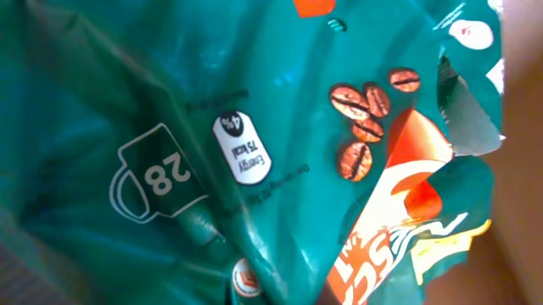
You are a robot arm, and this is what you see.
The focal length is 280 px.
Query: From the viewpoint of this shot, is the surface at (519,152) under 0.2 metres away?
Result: No
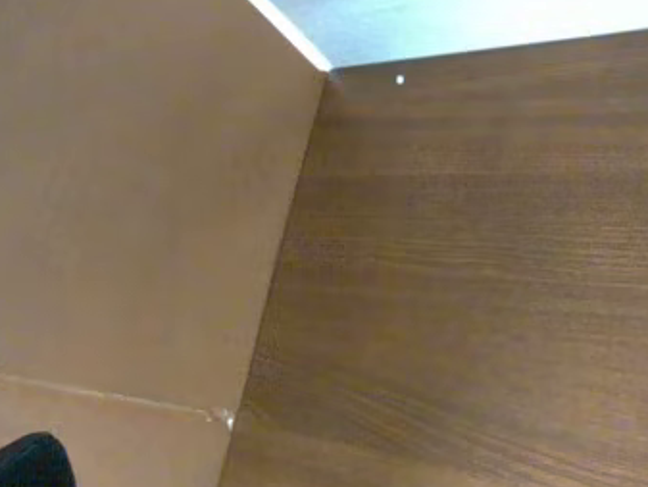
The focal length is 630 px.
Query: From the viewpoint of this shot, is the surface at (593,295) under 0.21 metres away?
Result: No
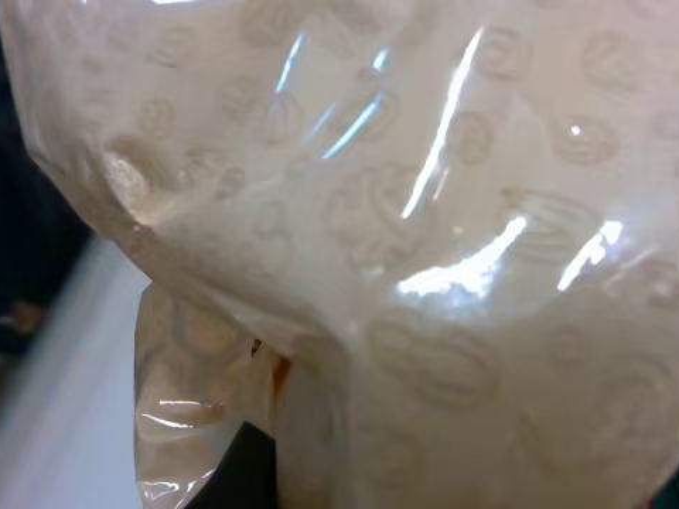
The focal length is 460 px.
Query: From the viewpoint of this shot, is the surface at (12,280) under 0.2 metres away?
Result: No
